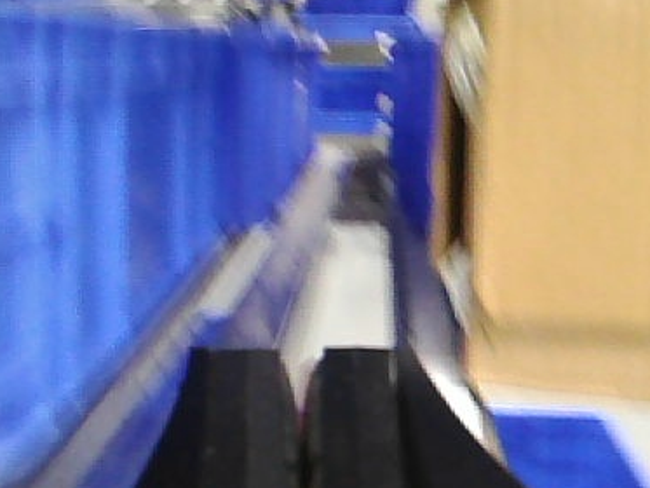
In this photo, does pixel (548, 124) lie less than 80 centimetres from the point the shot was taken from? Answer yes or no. Yes.
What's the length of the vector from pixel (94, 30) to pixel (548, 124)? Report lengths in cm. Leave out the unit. 18.2
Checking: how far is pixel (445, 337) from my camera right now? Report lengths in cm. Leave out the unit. 48.3
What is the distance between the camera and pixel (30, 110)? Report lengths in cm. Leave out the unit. 29.0
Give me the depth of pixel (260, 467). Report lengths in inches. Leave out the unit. 3.6
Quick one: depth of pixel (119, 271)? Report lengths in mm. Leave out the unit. 400
